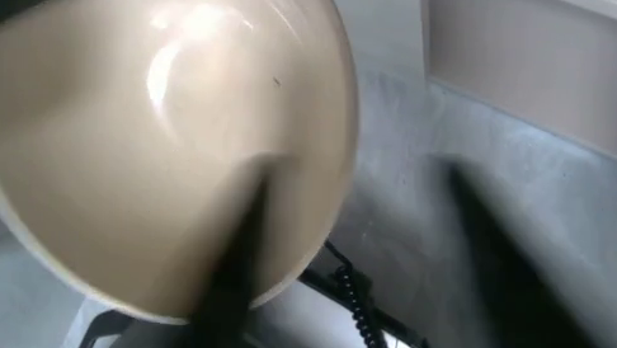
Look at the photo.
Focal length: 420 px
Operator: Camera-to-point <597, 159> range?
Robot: 614mm
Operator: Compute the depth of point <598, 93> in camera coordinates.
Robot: 541mm
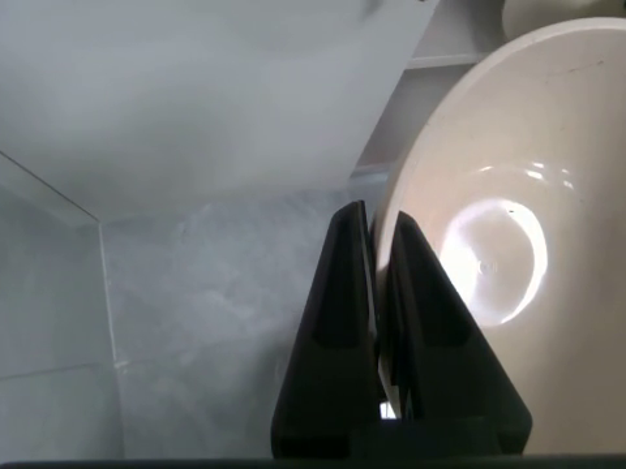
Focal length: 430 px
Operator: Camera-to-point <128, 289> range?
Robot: 748mm
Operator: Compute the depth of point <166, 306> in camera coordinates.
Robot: 754mm
